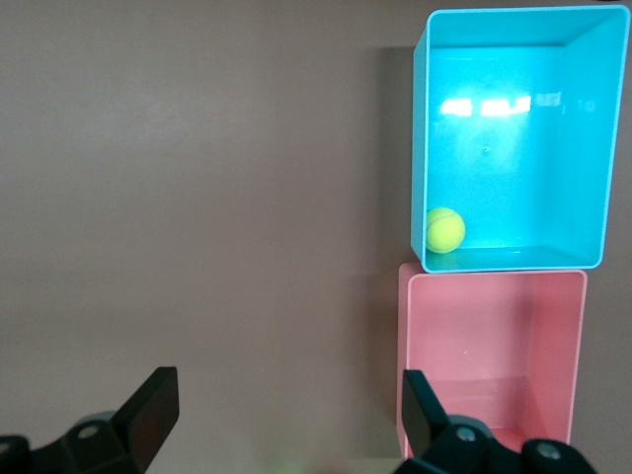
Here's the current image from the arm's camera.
Which ways, and how much each, should the gripper shift so its fingertips land on the tennis ball located at 444,224?

0.190 m right, 0.036 m up, 0.371 m forward

